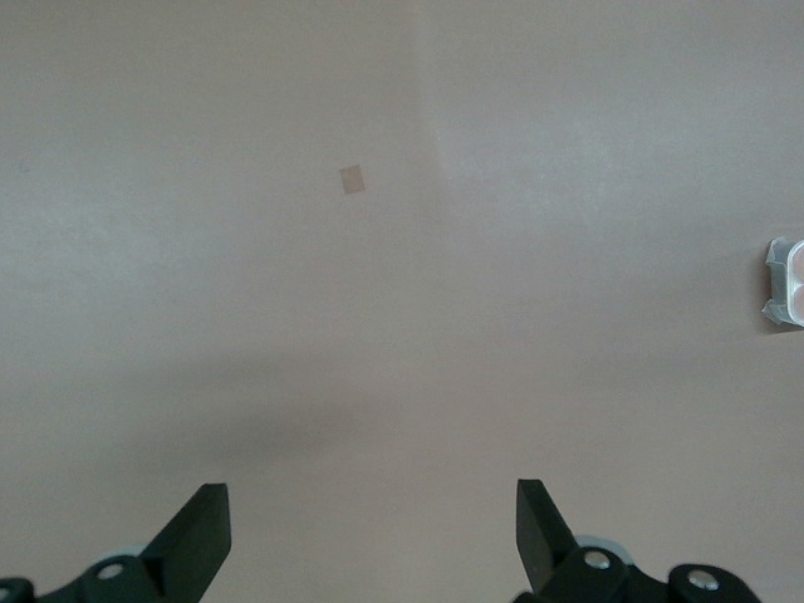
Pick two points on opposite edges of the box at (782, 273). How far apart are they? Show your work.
Actual span ≈ 10.2 cm
Edge pixels: (782, 238), (782, 324)
Span in the image = 324 - 238 = 86 px
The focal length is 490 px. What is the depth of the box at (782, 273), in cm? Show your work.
Depth = focal length × actual span / span in the image = 490 × 10.2 / 86 = 58.1 cm
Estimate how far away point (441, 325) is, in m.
0.57
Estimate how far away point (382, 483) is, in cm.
59.5
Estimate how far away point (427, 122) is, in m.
0.55
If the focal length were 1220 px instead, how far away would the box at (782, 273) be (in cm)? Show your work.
Depth = focal length × actual span / span in the image = 1220 × 10.2 / 86 = 144.7 cm
